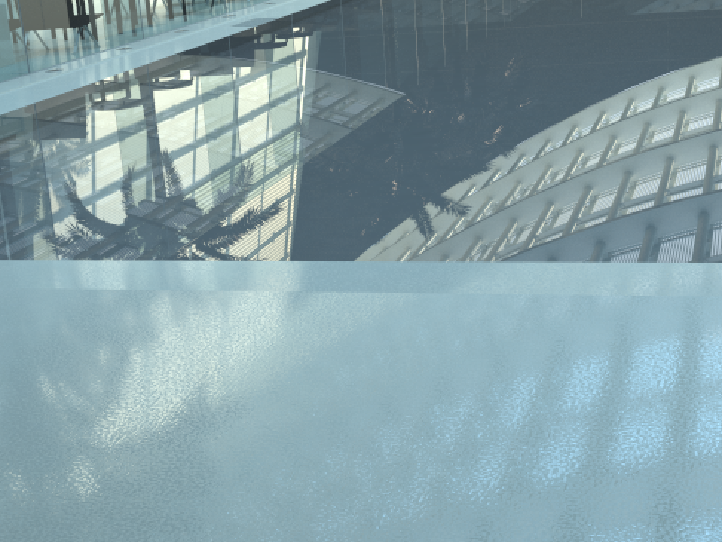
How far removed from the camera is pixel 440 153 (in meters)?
7.89

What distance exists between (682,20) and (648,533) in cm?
1134

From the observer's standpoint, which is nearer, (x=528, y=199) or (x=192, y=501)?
(x=192, y=501)

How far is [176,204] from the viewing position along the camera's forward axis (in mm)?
7095

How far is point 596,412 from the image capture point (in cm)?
377

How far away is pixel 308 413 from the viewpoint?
12.8 ft

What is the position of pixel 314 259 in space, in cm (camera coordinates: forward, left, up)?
(579, 21, 5)

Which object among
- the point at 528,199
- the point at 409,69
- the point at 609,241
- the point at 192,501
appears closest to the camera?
the point at 192,501

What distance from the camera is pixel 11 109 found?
443 inches

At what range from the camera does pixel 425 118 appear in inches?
361

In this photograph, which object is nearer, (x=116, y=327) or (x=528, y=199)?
(x=116, y=327)

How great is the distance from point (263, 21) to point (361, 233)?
11743mm

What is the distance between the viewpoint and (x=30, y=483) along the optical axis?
354cm

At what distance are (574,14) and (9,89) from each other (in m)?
6.47

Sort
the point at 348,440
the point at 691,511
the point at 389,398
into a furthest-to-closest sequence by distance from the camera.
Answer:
the point at 389,398 > the point at 348,440 > the point at 691,511

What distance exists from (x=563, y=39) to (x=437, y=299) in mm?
8439

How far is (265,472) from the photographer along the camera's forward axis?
3508 mm

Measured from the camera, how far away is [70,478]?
3.55m

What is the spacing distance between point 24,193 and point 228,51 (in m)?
6.95

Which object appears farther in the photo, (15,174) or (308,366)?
(15,174)

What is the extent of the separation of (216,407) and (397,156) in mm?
4111

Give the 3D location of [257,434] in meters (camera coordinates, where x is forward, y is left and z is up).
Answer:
(3.77, 0.30, -0.48)

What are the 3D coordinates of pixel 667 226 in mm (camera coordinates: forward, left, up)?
(5889, -1358, 188)
